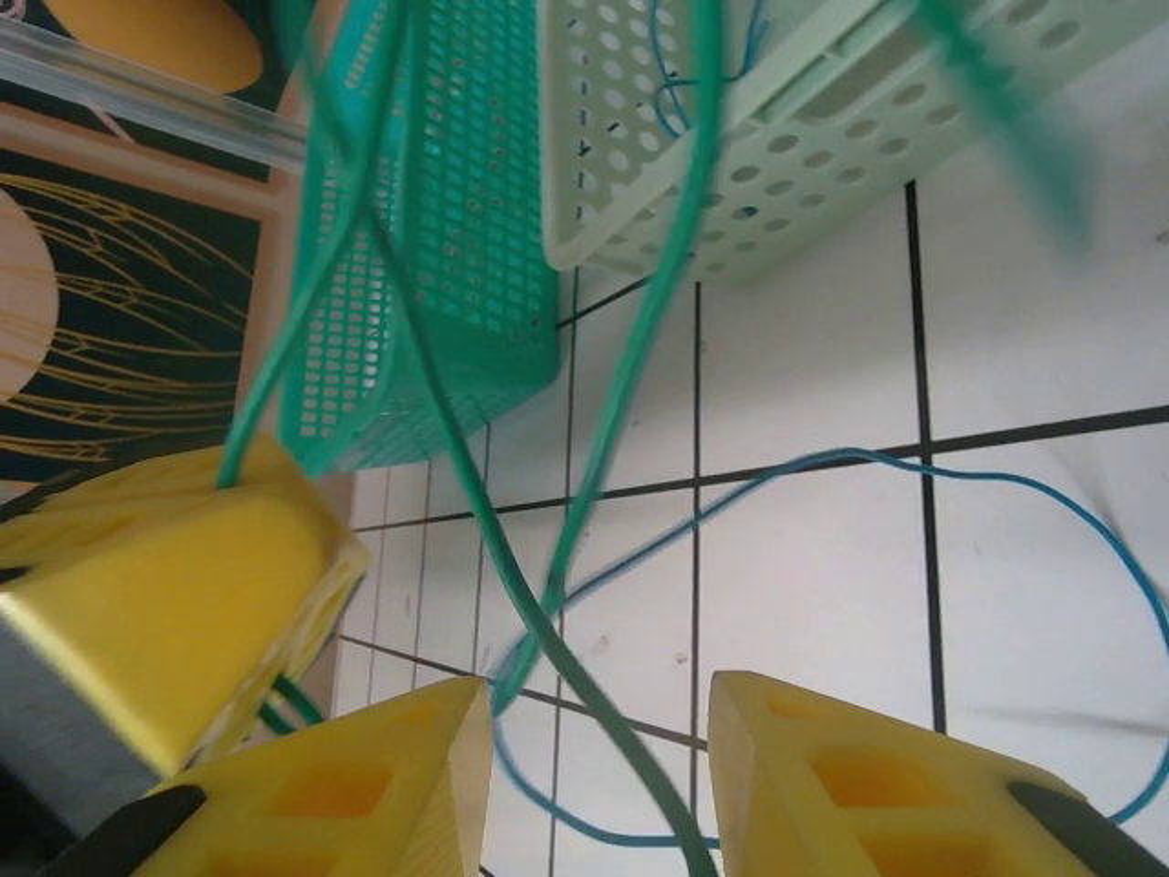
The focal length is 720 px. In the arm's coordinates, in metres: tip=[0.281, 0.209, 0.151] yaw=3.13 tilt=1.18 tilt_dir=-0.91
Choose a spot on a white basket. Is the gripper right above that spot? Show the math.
White basket: pixel (846, 110)
Going straight down, the gripper lands at: (1109, 700)
Gap right in the image: about -0.004 m
Gap up in the image: about 0.145 m
Image right, in the arm's axes = (cos(yaw), sin(yaw)) = (cos(3.13), sin(3.13)) = (-1.000, 0.012)
Image up, in the arm's axes = (-sin(yaw), cos(yaw)) = (-0.012, -1.000)
Move = gap right * image right + gap up * image up = -0.004 * (-1.000, 0.012) + 0.145 * (-0.012, -1.000) = (0.002, -0.145) m
Goal = tip + move = (0.281, 0.209) + (0.002, -0.145) = (0.283, 0.064) m
Length of the move = sqrt(0.002^2 + (-0.145)^2) = 0.145 m
Lined up (within 0.02 m)? 0.145 >= 0.02, so no
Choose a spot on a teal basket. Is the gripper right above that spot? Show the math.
Teal basket: pixel (457, 192)
Going straight down, the gripper lands at: (1109, 700)
Gap right in the image: about -0.203 m
Gap up in the image: about 0.246 m
Image right, in the arm's axes = (cos(yaw), sin(yaw)) = (cos(3.13), sin(3.13)) = (-1.000, 0.012)
Image up, in the arm's axes = (-sin(yaw), cos(yaw)) = (-0.012, -1.000)
Move = gap right * image right + gap up * image up = -0.203 * (-1.000, 0.012) + 0.246 * (-0.012, -1.000) = (0.200, -0.248) m
Goal = tip + move = (0.281, 0.209) + (0.200, -0.248) = (0.481, -0.039) m
Length of the move = sqrt(0.200^2 + (-0.248)^2) = 0.319 m
Lined up (within 0.02 m)? 0.319 >= 0.02, so no
